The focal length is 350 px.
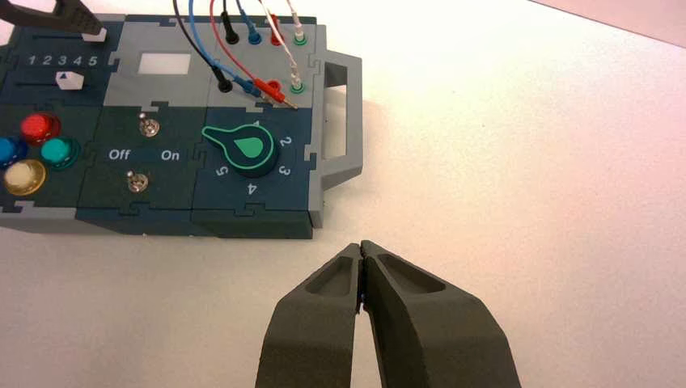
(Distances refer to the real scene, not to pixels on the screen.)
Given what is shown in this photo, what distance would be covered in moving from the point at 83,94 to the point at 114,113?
3.9 cm

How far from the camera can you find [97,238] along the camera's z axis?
36.8 centimetres

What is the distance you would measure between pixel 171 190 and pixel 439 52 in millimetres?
361

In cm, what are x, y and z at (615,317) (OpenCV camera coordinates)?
(28.1, 12.3, 34.6)

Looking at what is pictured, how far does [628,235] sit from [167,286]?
0.495m

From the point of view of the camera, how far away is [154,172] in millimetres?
300

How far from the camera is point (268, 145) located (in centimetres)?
28.7

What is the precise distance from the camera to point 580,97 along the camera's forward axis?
423 mm

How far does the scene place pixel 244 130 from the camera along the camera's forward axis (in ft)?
0.955

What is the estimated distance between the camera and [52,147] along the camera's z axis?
0.297m

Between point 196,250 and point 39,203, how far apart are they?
13.9 cm

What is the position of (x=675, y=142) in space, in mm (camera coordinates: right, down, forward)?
(400, -63, 405)

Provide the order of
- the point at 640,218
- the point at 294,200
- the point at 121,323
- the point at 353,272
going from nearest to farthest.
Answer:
the point at 353,272 < the point at 294,200 < the point at 121,323 < the point at 640,218

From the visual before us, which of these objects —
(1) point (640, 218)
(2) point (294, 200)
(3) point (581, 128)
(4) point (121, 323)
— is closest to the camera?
(2) point (294, 200)

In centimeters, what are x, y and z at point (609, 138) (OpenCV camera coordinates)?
(32.4, -6.9, 40.6)

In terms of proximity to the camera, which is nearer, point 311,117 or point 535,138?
point 311,117

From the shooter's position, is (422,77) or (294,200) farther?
(422,77)

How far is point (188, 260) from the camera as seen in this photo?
1.186 feet

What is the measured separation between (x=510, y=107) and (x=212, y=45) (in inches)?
13.65

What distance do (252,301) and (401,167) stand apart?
21.6cm

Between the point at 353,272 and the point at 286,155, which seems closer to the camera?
the point at 353,272

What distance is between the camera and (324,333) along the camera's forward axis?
72 mm

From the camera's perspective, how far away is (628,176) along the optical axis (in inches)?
15.42
